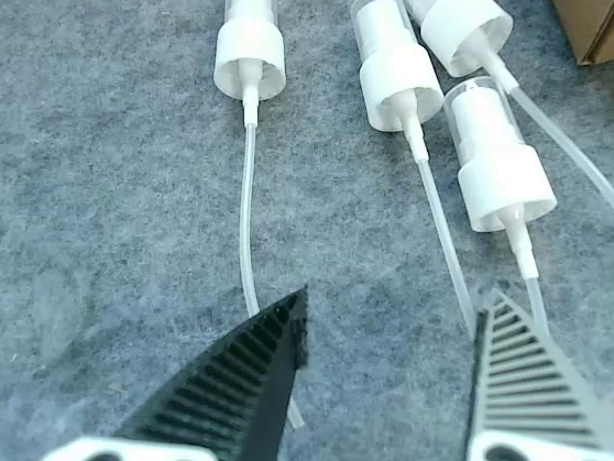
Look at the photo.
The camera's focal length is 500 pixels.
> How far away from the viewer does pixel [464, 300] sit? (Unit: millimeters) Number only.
144
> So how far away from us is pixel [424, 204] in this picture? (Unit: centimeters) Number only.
15.5
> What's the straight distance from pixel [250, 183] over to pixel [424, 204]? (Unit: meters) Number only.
0.057
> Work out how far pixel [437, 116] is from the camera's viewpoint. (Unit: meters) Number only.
0.164
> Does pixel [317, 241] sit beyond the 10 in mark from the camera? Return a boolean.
false
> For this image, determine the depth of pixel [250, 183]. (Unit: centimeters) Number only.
16.7
